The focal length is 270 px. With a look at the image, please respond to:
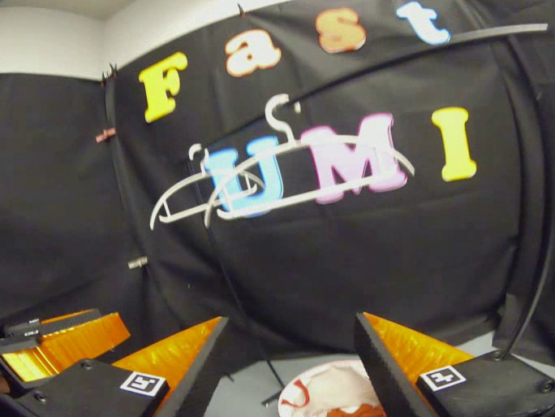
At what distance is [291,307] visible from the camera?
1146mm

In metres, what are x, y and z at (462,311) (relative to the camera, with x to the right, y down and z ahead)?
(0.931, 0.606, 0.969)

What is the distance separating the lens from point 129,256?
105.1 centimetres

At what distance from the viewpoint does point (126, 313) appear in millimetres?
1019

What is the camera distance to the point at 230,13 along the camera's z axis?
2.742ft

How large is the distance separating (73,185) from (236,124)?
736 mm

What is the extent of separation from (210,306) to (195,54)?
1.424 metres

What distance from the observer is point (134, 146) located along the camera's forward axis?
1022 millimetres

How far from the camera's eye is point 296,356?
1360 millimetres

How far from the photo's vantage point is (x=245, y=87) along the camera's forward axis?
91.3cm

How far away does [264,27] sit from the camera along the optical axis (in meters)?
0.828

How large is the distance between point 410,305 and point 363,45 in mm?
1275

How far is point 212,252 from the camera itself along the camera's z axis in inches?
47.48

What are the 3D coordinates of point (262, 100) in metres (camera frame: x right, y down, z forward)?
(-0.061, -0.469, 0.915)

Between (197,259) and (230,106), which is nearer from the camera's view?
(230,106)

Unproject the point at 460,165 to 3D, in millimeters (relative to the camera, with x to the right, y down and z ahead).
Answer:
(686, -180, 784)

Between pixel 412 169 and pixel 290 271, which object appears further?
pixel 290 271

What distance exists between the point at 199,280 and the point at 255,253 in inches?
15.61

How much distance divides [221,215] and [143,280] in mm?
574

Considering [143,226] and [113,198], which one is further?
[143,226]

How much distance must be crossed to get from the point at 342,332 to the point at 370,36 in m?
1.536
